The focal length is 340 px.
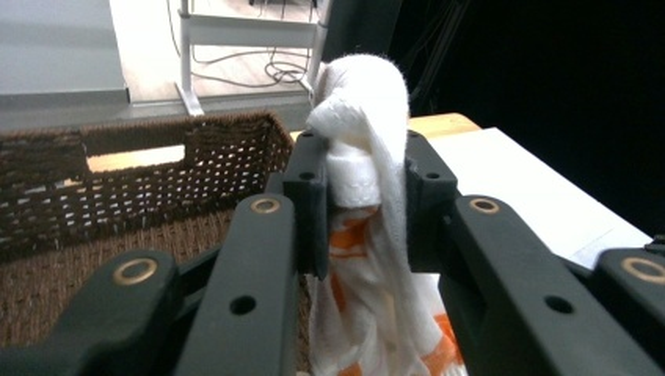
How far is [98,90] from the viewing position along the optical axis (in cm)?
137.7

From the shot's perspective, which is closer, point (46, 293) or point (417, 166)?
point (417, 166)

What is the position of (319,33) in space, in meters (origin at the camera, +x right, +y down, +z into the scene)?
(-0.067, -0.875, 1.924)

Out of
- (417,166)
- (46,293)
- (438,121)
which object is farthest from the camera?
(438,121)

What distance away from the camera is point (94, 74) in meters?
1.336

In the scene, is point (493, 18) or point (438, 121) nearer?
point (438, 121)

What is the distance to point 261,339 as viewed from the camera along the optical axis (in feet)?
0.152

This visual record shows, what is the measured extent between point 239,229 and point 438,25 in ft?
5.855

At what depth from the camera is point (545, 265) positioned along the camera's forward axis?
0.196 ft

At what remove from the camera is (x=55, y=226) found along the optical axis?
30.4cm

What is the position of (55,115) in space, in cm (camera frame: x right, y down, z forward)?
(-107.3, -28.2, 131.1)

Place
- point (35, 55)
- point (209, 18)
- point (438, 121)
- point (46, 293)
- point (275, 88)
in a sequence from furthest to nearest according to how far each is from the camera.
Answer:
point (275, 88) → point (209, 18) → point (35, 55) → point (438, 121) → point (46, 293)

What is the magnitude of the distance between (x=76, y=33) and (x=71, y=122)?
32.9 centimetres

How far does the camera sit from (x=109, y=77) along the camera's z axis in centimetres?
137.3

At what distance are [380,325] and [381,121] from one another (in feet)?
0.203

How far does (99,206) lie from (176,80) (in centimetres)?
163.9

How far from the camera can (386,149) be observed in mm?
92

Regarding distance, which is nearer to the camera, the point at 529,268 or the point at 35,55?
the point at 529,268

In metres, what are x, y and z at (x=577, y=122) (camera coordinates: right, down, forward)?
(0.818, -0.214, 1.115)

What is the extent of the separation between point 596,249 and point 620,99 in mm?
762

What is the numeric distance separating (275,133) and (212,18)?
146.9 centimetres

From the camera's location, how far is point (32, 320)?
0.259m

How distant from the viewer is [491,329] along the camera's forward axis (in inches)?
2.36
